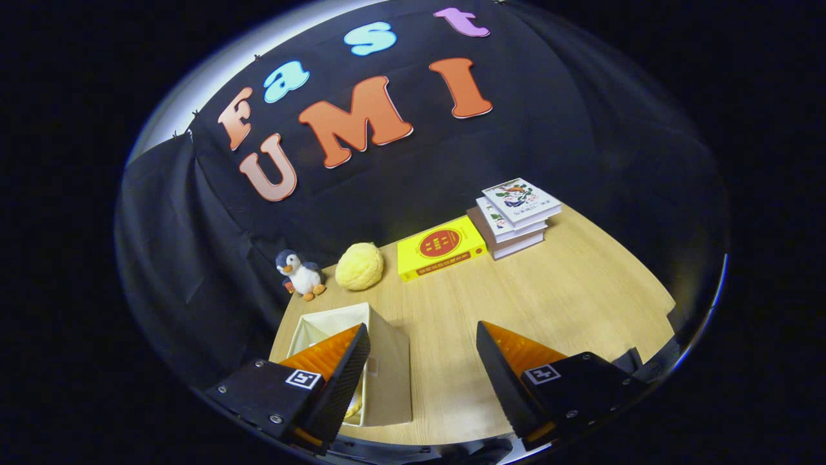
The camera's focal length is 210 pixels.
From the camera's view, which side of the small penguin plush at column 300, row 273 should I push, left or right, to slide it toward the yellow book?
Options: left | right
left
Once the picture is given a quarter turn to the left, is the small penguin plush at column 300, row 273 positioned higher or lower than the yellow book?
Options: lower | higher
lower
